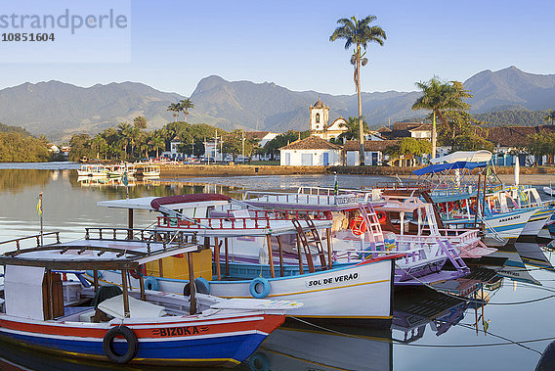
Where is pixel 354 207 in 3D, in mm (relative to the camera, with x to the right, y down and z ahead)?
(2504, 703, 17457)

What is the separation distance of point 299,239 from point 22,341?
22.3ft

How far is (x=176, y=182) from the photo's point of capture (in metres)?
70.4

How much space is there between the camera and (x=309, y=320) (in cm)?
1322

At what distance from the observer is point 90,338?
10.7 m

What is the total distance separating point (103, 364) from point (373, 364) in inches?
223

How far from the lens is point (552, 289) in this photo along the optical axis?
1794 cm

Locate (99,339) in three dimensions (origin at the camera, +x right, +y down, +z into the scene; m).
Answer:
(-3.54, 3.05, 10.61)

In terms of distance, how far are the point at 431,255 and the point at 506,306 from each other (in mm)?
2687

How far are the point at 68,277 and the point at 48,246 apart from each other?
616 cm

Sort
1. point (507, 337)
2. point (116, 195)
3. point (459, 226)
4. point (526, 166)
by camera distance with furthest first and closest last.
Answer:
point (526, 166)
point (116, 195)
point (459, 226)
point (507, 337)

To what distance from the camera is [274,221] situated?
14530 mm

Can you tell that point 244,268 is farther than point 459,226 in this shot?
No

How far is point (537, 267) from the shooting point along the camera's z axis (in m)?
21.4

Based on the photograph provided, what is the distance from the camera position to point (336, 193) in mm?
18988

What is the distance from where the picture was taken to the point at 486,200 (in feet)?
85.5

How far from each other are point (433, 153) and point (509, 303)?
4020 centimetres

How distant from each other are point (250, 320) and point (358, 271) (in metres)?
3.42

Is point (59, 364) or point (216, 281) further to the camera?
point (216, 281)

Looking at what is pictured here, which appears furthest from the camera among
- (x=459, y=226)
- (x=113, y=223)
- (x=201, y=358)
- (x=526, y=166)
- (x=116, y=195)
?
(x=526, y=166)

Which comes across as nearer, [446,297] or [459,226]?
[446,297]

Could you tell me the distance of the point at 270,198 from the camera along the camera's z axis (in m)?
19.6

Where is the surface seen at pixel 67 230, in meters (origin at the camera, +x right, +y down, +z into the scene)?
(-11.13, 2.39, 28.38)
